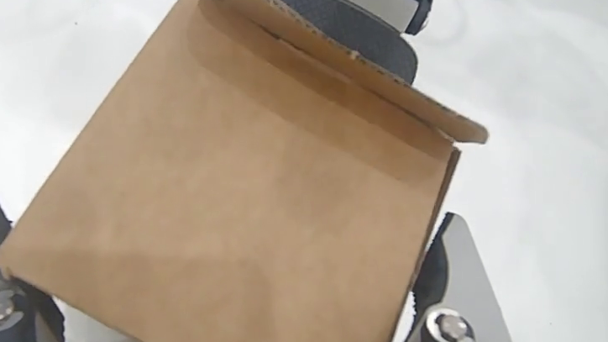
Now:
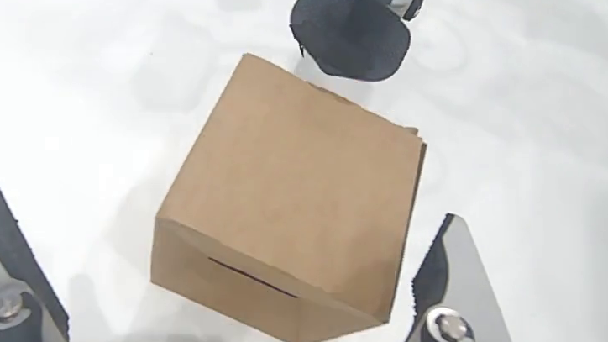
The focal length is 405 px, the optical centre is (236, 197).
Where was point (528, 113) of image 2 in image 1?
[528, 84]
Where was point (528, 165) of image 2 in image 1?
[530, 146]
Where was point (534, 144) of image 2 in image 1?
[535, 120]
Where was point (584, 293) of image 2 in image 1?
[594, 293]
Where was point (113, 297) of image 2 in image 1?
hidden
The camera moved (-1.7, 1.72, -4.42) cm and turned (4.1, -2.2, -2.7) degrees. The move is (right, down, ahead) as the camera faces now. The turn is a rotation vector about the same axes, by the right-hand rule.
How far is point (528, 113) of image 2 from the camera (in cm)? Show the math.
Match in image 1: (528, 84)
Lens distortion: too large to triangulate
Estimated depth ~ 31.8 cm
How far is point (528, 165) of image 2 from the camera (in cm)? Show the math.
Match in image 1: (530, 146)
Lens distortion: too large to triangulate
Estimated depth ~ 29.0 cm
